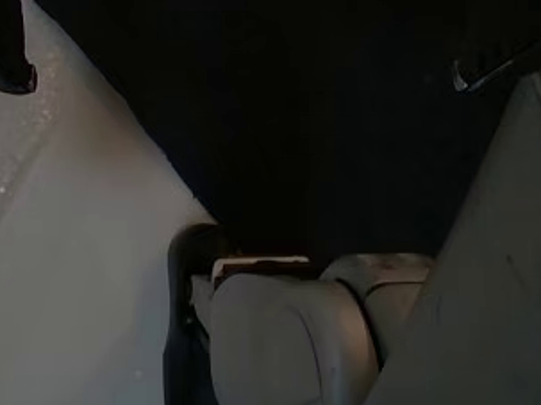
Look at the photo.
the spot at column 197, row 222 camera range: 63 cm
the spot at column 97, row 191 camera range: 61 cm
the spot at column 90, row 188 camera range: 61 cm
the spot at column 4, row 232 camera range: 58 cm
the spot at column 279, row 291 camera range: 27 cm
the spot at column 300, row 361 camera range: 25 cm
